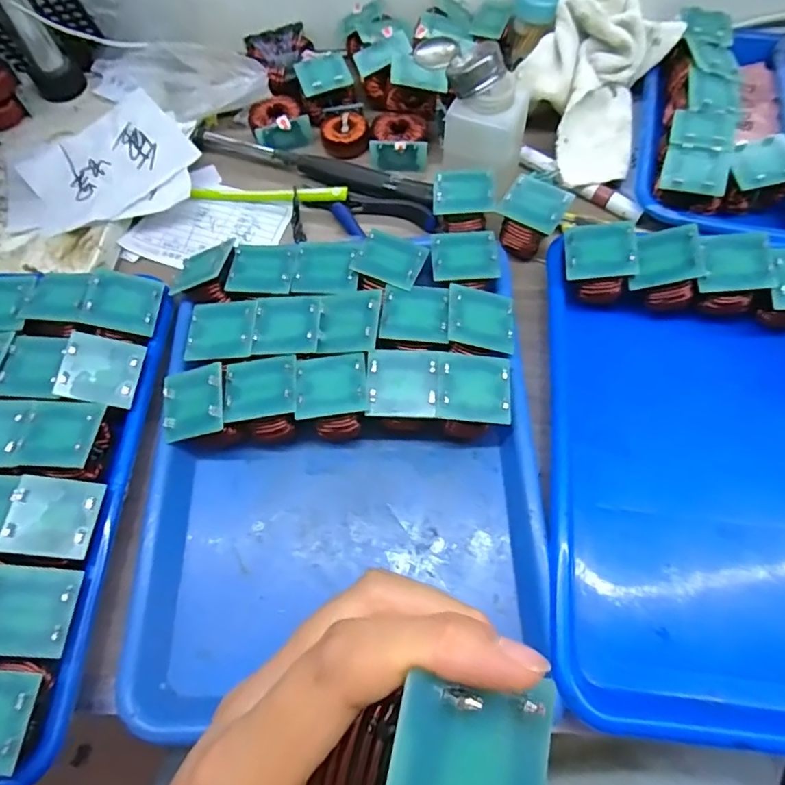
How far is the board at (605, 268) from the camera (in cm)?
38.3
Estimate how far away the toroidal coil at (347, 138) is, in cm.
49.1
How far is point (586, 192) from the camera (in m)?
0.445
